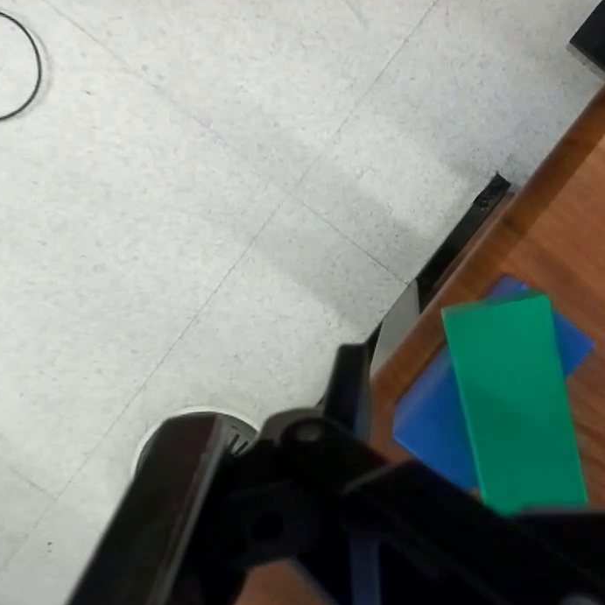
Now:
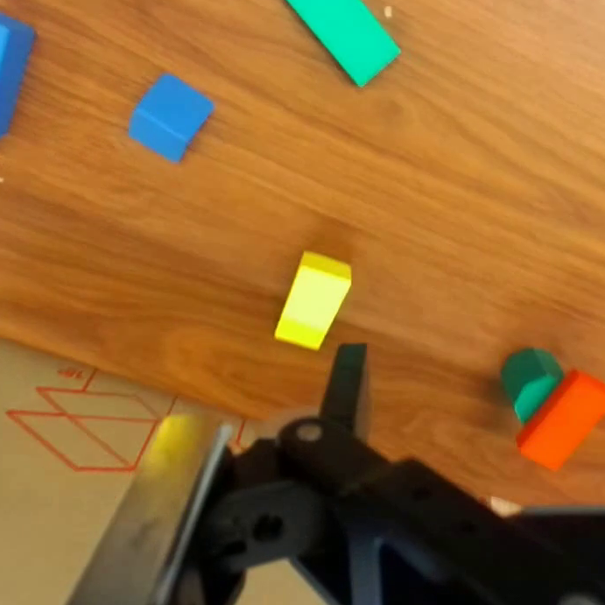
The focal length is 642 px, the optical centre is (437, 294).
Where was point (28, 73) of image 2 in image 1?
hidden
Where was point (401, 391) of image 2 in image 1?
out of view
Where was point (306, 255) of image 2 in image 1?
out of view
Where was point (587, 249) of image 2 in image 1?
out of view
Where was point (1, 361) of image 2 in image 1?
out of view
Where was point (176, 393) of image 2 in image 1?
out of view
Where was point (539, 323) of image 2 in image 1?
out of view
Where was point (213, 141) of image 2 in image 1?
out of view
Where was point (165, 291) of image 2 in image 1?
out of view
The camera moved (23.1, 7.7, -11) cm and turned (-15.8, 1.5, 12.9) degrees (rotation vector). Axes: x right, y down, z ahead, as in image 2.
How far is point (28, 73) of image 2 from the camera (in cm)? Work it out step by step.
In image 1: hidden, so can't triangulate
Depth by eye ≈ 32.2 cm
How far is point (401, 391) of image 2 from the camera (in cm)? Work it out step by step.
In image 1: out of view, so can't triangulate
Depth by eye ≈ 41.8 cm
